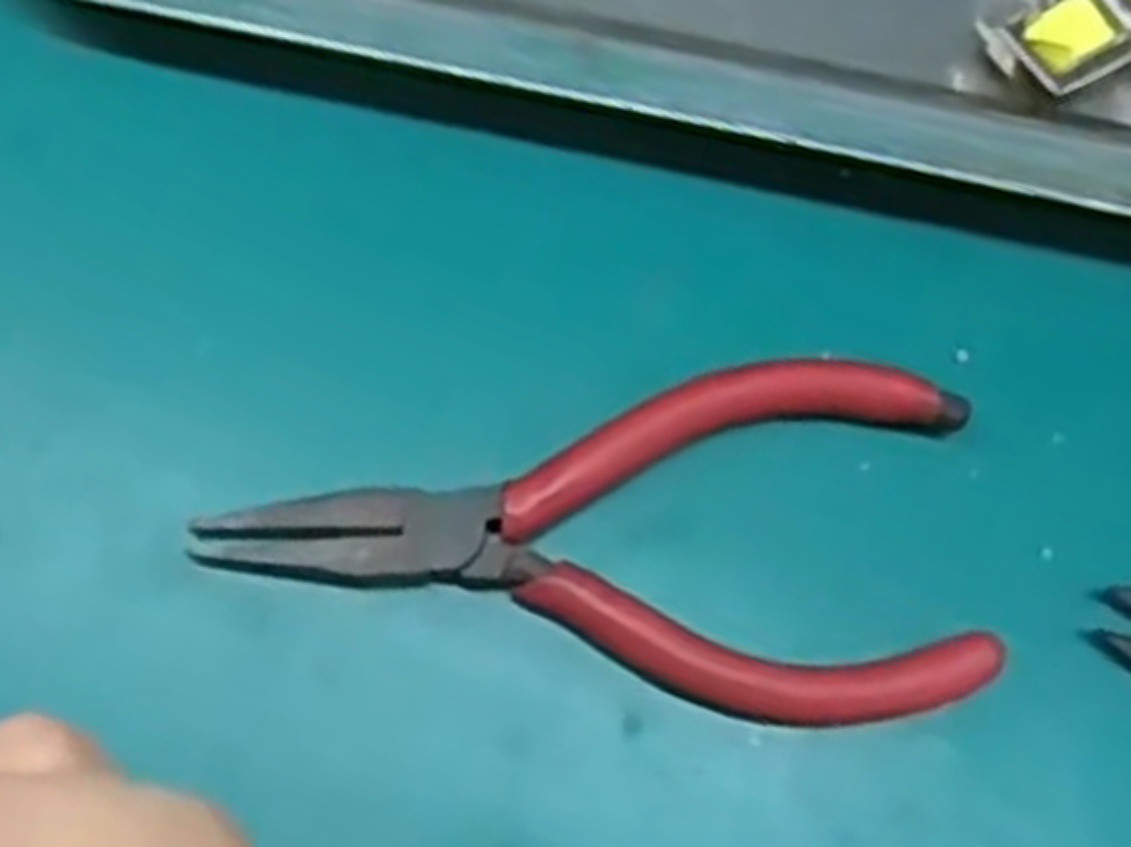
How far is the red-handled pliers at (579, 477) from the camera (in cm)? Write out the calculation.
Opposite edges: (189, 544), (964, 426)
True span across the line of sight: about 12.8 cm
Span in the image = sqrt((964 - 189)^2 + (544 - 426)^2) = 784 px
Focal length: about 1570 px
Distance = focal length * true span / span in the image = 1570 * 12.8 / 784 = 25.6 cm
